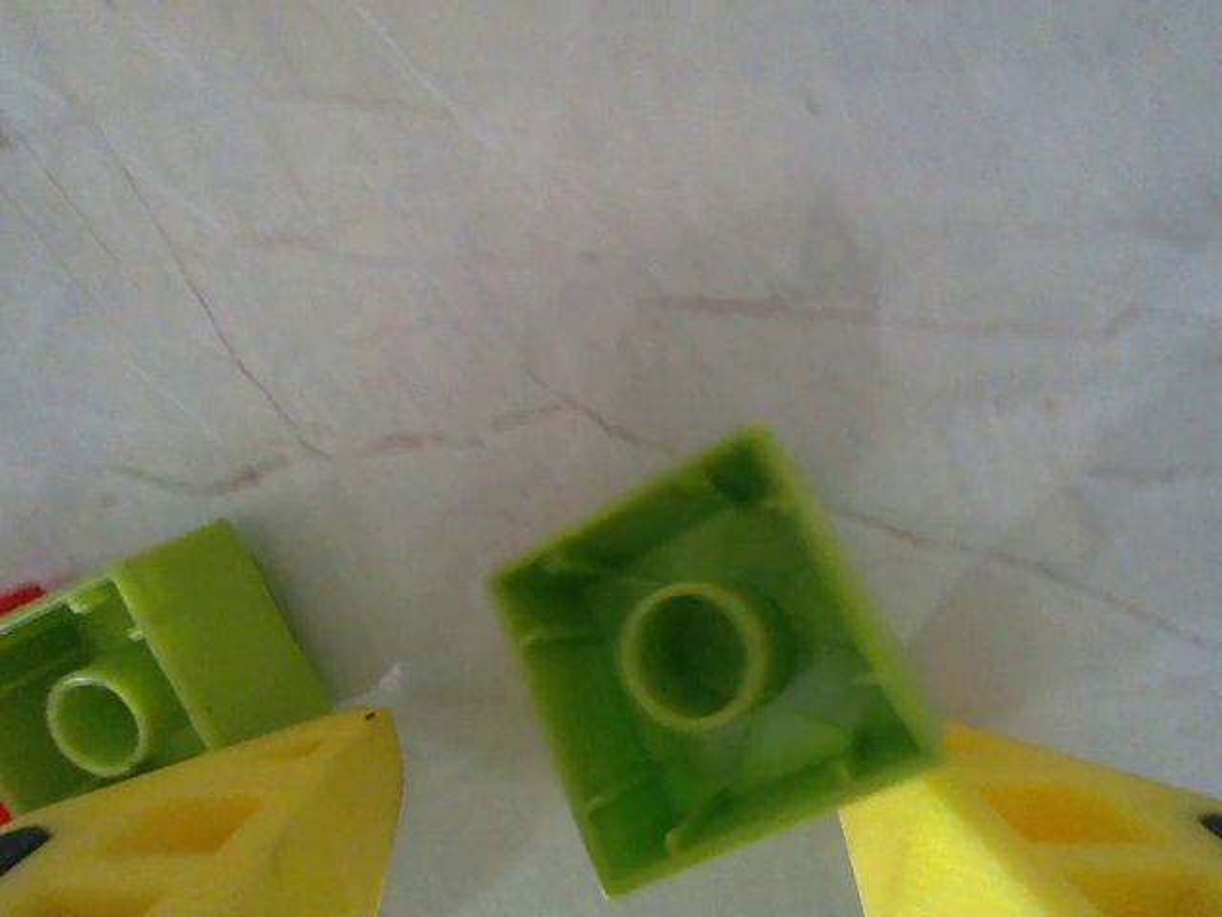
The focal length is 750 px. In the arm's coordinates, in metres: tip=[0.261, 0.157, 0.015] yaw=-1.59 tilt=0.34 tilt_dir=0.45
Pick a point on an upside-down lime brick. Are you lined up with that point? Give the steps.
Upside-down lime brick: pixel (707, 660)
Spot straight below the gripper: (614, 744)
Offset right in the picture ≈ 0.012 m
Offset up in the picture ≈ 0.016 m
Picture right, in the arm's axes = (cos(yaw), sin(yaw)) = (cos(-1.59), sin(-1.59)) = (-0.019, -1.000)
Picture up, in the arm's axes = (-sin(yaw), cos(yaw)) = (1.000, -0.019)
Move = offset right × picture right + offset up × picture up = 0.012 × (-0.019, -1.000) + 0.016 × (1.000, -0.019) = (0.016, -0.012) m
Target = tip + move = (0.261, 0.157) + (0.016, -0.012) = (0.277, 0.145) m
Length of the move = √(0.016² + (-0.012)²) = 0.02000 m
Lined up (within 0.02 m)? 0.02000 ≥ 0.02, so no
